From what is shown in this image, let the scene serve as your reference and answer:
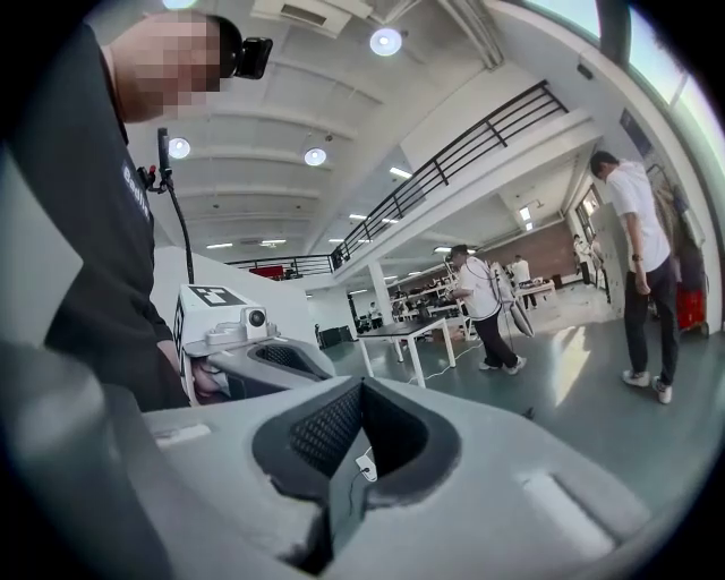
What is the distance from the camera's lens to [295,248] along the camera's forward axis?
28.812 feet

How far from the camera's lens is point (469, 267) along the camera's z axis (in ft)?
5.810

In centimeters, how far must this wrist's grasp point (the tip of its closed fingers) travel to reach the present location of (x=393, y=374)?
281.3

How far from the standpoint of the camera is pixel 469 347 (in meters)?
2.609

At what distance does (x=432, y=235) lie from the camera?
4.240m

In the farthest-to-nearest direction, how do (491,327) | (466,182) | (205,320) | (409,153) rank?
(409,153)
(466,182)
(491,327)
(205,320)

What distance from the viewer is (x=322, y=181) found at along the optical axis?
5664 mm

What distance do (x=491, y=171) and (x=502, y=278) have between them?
72.22 inches

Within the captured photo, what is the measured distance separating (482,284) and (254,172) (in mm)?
6485

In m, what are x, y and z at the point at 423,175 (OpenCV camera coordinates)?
(1.259, -2.459, 3.138)

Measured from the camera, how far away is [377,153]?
3841 mm

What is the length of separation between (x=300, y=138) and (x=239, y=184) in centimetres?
252.2

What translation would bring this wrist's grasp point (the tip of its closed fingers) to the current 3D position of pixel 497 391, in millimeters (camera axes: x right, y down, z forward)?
(1288, 919, 1137)

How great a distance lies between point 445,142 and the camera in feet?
8.441

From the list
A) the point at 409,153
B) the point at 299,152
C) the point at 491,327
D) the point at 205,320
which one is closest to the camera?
the point at 205,320

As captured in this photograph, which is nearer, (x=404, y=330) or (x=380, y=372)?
(x=404, y=330)

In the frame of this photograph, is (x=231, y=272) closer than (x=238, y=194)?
Yes

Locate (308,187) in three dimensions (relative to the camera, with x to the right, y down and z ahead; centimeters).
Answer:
(-209.1, -387.9, 572.1)

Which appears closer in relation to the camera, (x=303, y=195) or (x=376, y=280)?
(x=376, y=280)

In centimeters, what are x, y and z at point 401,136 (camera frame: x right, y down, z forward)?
(90.6, -371.7, 325.6)

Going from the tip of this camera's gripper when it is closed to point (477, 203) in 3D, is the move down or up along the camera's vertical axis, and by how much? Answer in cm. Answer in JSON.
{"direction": "up", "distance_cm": 154.0}

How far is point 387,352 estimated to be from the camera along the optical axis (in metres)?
3.902

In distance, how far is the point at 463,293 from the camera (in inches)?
70.22

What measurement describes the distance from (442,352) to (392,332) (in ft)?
4.450

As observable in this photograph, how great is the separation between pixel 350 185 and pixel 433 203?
3211 millimetres

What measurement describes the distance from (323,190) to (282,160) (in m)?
2.211

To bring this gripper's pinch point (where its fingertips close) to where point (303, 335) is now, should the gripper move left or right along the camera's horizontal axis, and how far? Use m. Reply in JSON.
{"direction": "left", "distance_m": 1.546}
